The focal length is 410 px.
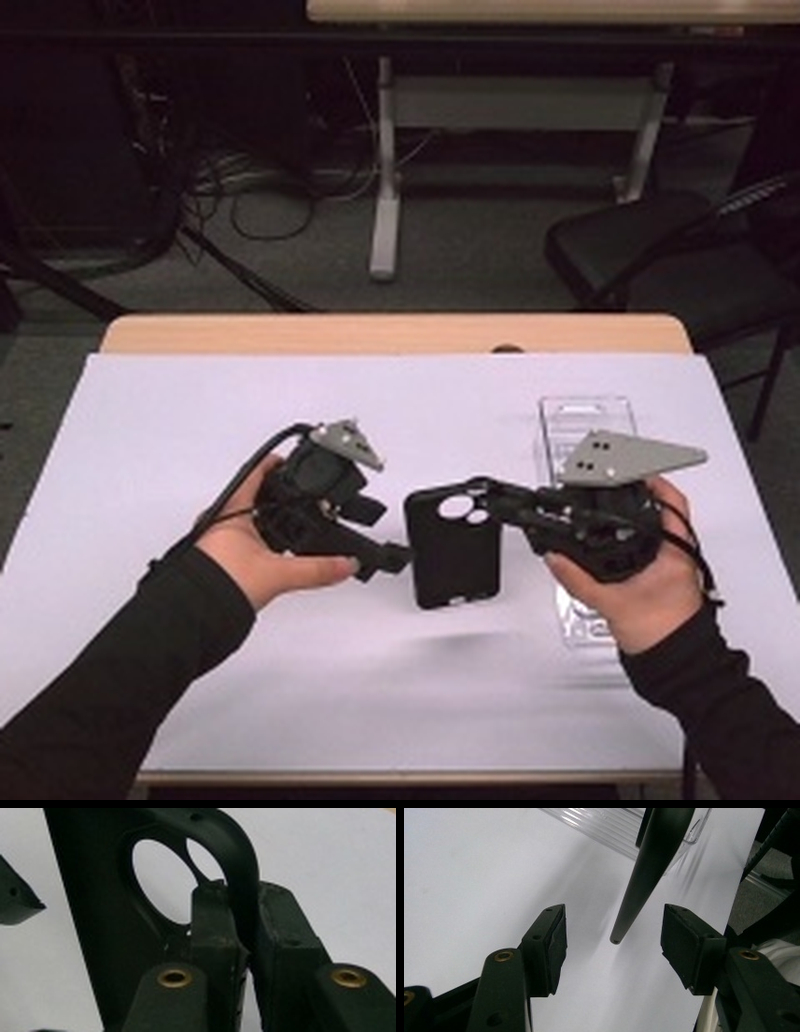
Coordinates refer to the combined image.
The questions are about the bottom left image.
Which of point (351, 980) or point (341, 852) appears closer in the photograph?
point (351, 980)

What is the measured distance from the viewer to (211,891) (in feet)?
0.354

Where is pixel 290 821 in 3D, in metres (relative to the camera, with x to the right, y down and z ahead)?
(0.098, -0.104, 0.422)

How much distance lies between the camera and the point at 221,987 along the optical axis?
80 millimetres

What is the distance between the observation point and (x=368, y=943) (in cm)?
31.7

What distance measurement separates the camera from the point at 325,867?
1.230ft

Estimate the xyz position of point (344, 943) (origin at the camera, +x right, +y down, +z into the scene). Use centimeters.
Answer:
(11.5, 1.8, 31.8)

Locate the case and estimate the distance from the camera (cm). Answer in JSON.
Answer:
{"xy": [97, 881], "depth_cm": 14.2}

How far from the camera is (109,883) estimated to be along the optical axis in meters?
0.138

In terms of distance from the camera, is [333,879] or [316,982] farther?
[333,879]

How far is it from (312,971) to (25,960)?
0.945 feet

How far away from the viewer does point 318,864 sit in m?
0.378

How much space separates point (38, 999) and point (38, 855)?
163 millimetres

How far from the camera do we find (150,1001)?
0.067 meters

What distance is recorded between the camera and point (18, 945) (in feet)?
1.078

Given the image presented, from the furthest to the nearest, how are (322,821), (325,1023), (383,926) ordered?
1. (322,821)
2. (383,926)
3. (325,1023)

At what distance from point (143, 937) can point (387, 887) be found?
0.930 ft

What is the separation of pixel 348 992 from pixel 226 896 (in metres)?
0.041
